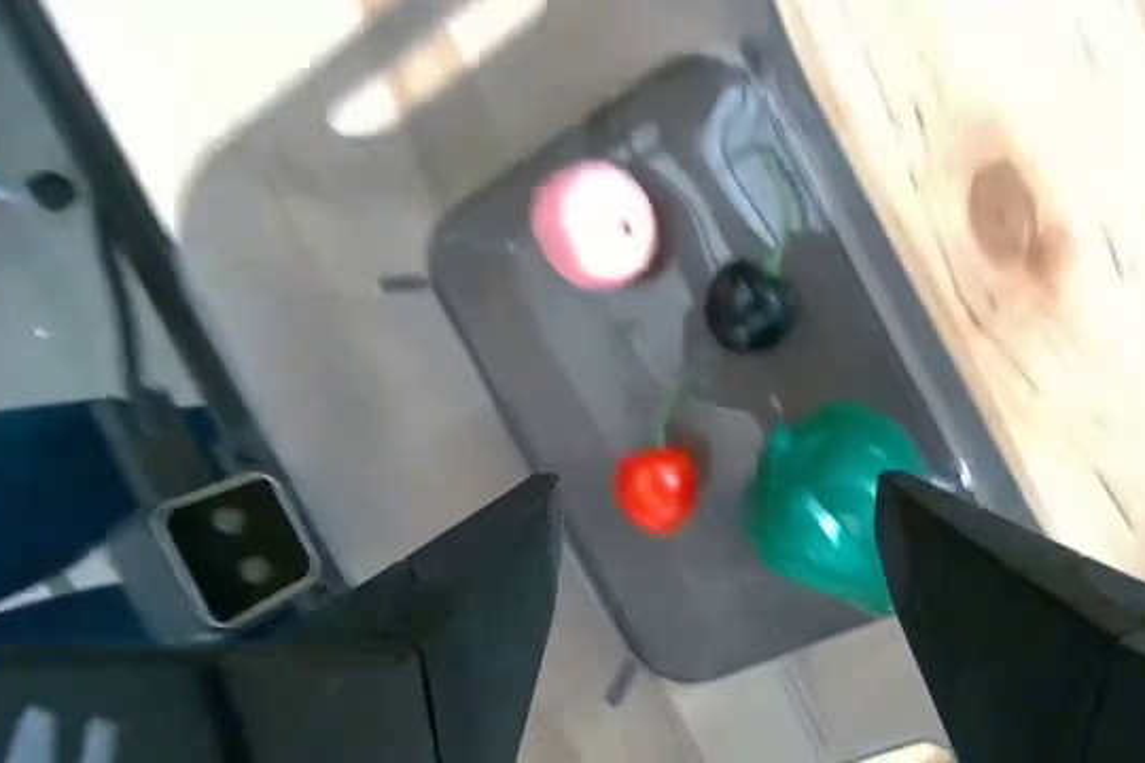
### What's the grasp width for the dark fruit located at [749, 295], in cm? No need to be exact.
About 2 centimetres

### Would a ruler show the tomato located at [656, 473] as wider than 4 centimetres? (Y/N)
N

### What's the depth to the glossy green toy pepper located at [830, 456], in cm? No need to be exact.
About 18 centimetres

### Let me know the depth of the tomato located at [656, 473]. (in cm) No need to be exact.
About 20 centimetres

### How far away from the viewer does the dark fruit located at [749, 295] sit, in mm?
About 182 millimetres

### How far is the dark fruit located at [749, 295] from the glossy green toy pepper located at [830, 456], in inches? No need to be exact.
About 2 inches

